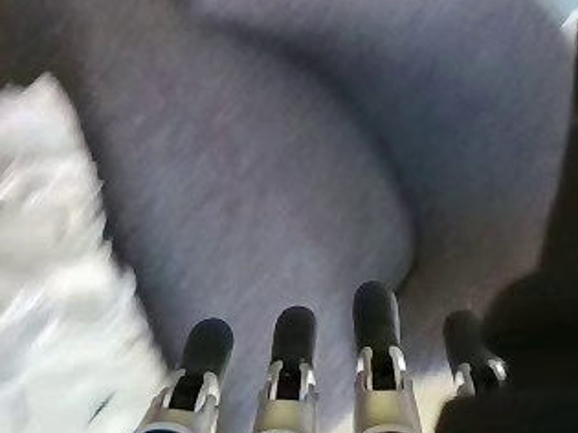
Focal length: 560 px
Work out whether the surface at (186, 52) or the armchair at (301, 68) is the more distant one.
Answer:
armchair at (301, 68)
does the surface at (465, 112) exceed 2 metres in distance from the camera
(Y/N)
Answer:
N.
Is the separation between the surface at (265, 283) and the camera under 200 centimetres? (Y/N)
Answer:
Y.
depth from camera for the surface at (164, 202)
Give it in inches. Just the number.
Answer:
23.2
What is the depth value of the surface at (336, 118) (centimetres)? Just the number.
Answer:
96.5
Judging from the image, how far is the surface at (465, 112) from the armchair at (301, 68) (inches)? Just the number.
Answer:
12.1
